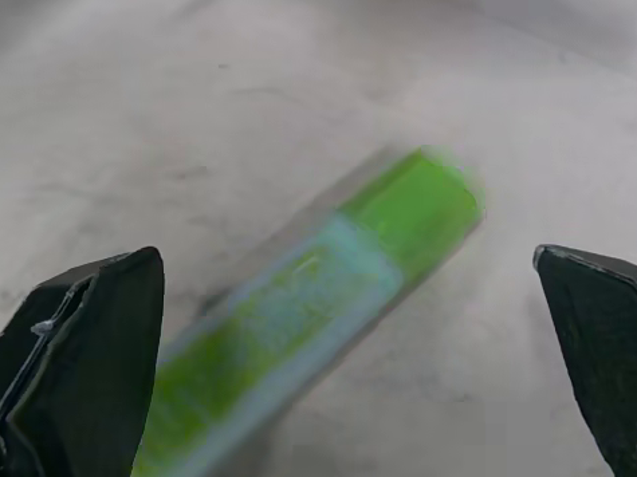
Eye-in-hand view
Question: how about the surface at 396,422, is it farther than 30 cm from the camera
(yes/no)
Answer: No.

Question: Between the surface at 177,0 and the surface at 185,127, which is at greater depth?
Answer: The surface at 177,0.

Question: Range to the light-green highlighter seen at 306,304? (Use "null" if it's out of view.)
Answer: About 12.1 cm.

